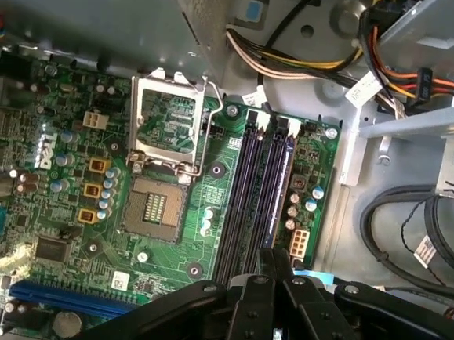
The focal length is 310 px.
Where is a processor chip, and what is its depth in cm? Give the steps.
Pixel: (52, 249)
Edge pixels: (37, 247), (68, 252)
Apparent size = √((68 - 37)² + (252 - 247)²) = 31 px
True size ≈ 2.3 cm
Distance = focal length × true size / apparent size = 310 × 2.3 / 31 = 23.0 cm
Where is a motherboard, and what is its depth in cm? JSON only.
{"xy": [143, 182], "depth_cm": 22.0}
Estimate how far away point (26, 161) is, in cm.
22.1
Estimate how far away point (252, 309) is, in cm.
9.2
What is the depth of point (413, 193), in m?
0.22
